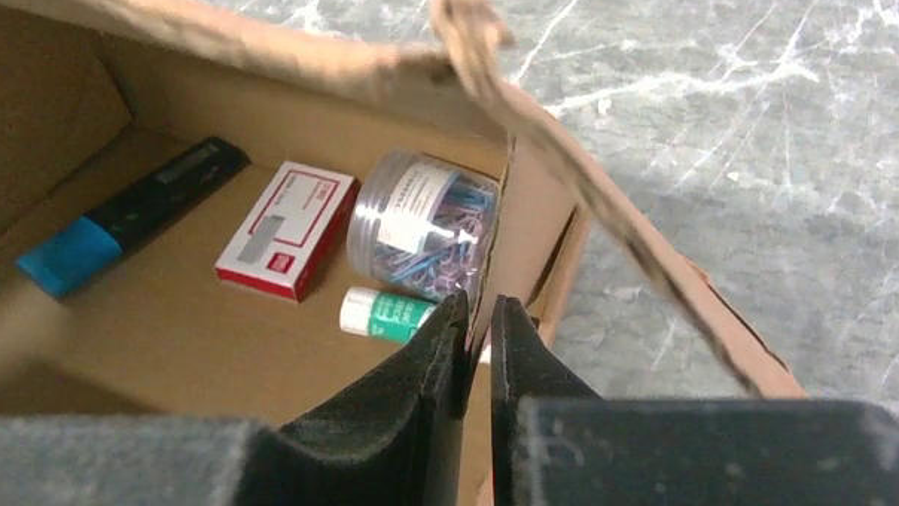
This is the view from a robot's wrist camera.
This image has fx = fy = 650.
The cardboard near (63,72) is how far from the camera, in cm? 29.5 centimetres.
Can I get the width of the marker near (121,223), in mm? 25 millimetres.
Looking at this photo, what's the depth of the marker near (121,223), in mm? 292 millimetres.
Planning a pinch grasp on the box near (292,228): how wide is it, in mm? 42 millimetres.
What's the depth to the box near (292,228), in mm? 296 millimetres.
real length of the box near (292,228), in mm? 68 millimetres.
